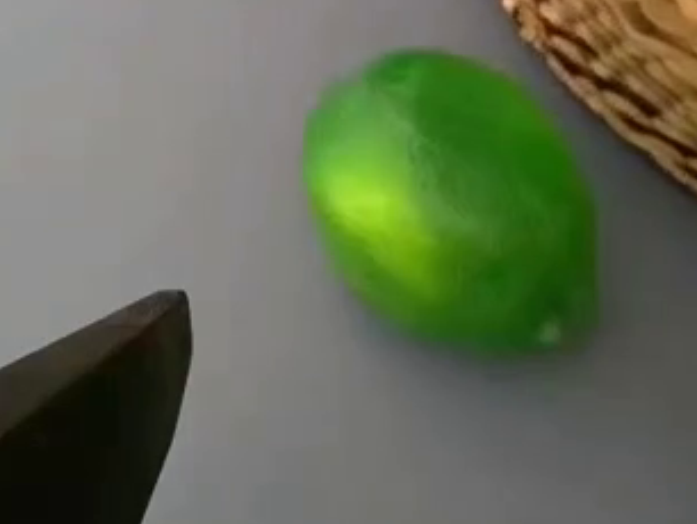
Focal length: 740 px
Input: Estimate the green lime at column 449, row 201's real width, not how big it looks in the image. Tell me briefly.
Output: Looks like 0.051 m.
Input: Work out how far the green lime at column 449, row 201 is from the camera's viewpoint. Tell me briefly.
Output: I'd say 0.124 m.
